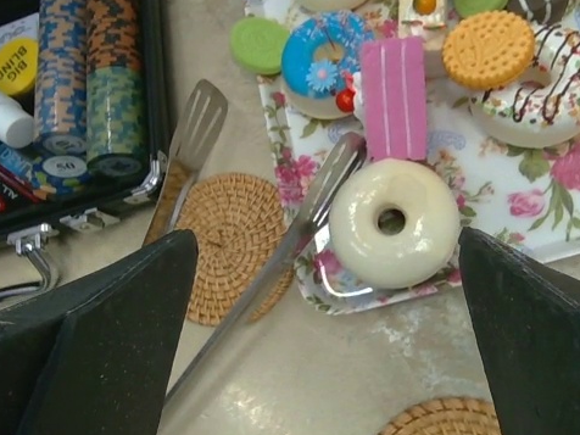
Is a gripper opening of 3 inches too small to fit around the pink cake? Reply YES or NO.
NO.
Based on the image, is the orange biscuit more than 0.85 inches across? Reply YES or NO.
YES.
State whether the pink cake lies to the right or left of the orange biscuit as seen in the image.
left
